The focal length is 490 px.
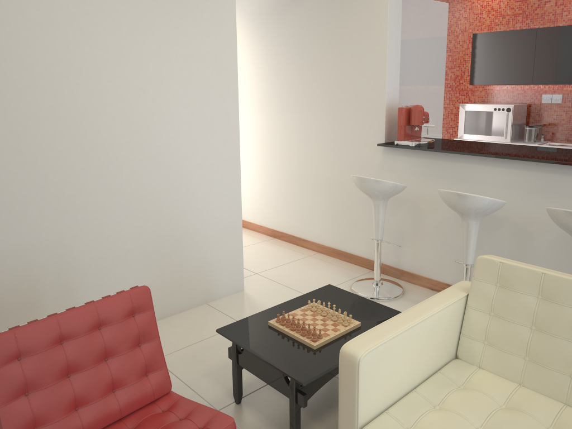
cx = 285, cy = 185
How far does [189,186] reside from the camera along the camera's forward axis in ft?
12.2

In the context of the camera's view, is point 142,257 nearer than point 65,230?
No

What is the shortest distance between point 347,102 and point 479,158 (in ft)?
4.50

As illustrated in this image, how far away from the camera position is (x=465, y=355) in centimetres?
230

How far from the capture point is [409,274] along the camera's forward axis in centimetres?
434

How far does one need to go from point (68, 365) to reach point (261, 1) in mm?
4291

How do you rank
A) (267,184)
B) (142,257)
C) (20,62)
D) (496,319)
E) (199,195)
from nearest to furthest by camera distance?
(496,319)
(20,62)
(142,257)
(199,195)
(267,184)

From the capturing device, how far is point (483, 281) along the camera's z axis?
2292 mm

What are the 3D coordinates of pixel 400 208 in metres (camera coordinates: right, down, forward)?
(1.00, 0.20, 4.32)

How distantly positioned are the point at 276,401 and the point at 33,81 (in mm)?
2310

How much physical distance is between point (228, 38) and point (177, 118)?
752 mm

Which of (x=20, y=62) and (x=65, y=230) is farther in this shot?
(x=65, y=230)

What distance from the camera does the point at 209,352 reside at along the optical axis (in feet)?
10.7

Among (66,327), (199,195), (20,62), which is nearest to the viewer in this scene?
(66,327)

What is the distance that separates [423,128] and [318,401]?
316 centimetres

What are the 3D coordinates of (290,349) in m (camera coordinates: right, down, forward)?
(0.02, 0.82, 2.47)

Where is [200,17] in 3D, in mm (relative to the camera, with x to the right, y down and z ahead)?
(-621, -1214, 3579)

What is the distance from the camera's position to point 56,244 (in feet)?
10.2

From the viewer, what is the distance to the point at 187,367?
121 inches

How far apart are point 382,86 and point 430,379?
272 cm

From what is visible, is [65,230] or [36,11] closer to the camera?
[36,11]

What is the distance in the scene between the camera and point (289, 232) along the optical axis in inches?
216

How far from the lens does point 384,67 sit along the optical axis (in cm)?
424
